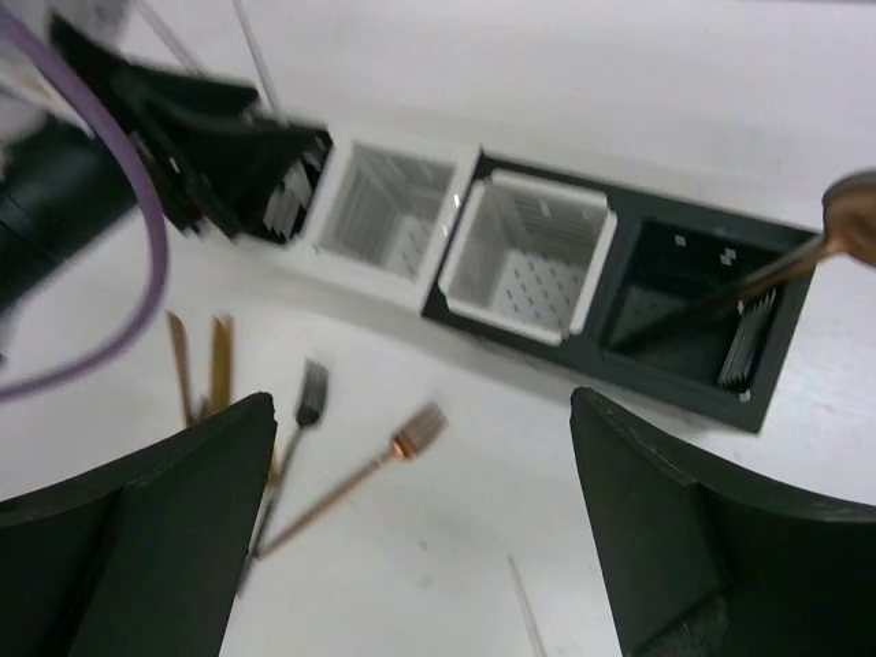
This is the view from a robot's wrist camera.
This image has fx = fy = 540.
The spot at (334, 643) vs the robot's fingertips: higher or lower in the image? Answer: The spot at (334, 643) is lower in the image.
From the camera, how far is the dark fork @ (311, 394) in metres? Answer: I'd estimate 0.475 meters.
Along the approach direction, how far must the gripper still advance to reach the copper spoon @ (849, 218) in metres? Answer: About 0.099 meters.
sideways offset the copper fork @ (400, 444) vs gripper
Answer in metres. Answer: Best guess: 0.027 meters to the left.
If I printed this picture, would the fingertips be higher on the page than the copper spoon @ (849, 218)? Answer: No.
